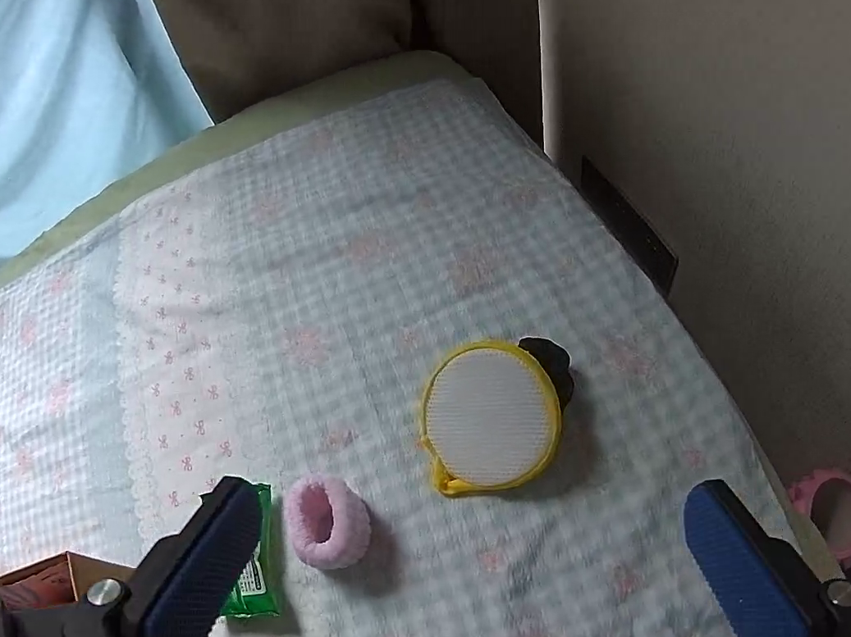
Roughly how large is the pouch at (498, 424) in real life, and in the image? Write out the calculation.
Physical size ≈ 11.2 cm
Edge pixels: (488, 339), (506, 490)
Apparent size = √((506 − 488)² + (490 − 339)²) = 152 px
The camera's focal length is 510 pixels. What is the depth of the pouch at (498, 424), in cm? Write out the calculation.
Distance = focal length × physical size ÷ apparent size = 510 × 11.2 ÷ 152 = 37.6 cm
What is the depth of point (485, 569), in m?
0.346
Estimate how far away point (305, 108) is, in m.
0.652
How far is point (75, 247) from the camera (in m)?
0.589
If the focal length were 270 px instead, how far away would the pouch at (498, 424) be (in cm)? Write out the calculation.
Distance = focal length × physical size ÷ apparent size = 270 × 11.2 ÷ 152 = 19.9 cm
